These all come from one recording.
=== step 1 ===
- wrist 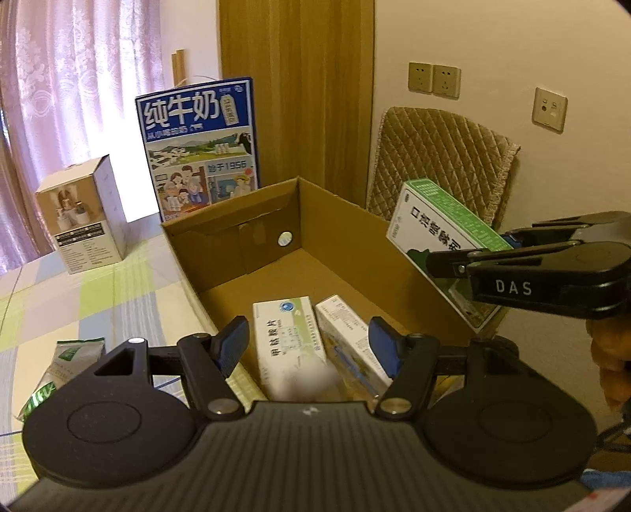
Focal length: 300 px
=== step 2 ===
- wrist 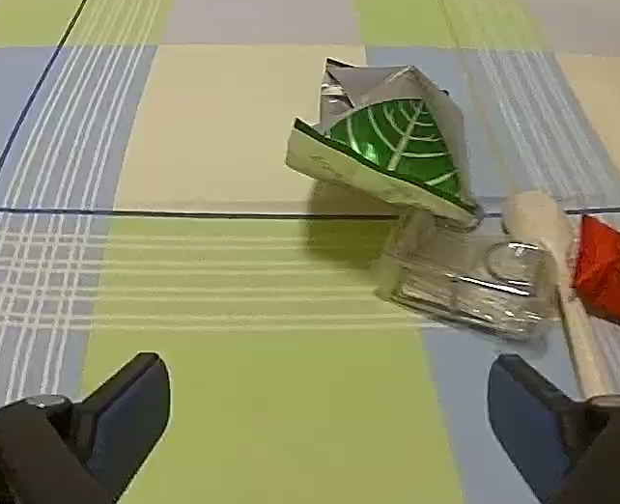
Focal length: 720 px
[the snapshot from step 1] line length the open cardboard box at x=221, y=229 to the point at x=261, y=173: 41.4 cm
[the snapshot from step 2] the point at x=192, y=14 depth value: 51.8 cm
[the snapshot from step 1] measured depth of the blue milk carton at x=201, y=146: 50.7 cm
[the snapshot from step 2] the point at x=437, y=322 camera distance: 32.3 cm
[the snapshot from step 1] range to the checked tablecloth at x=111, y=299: 39.6 cm
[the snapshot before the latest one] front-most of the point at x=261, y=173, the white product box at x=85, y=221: the white product box at x=85, y=221
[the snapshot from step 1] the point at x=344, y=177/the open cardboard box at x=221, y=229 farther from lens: the point at x=344, y=177
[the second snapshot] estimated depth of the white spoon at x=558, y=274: 31.6 cm
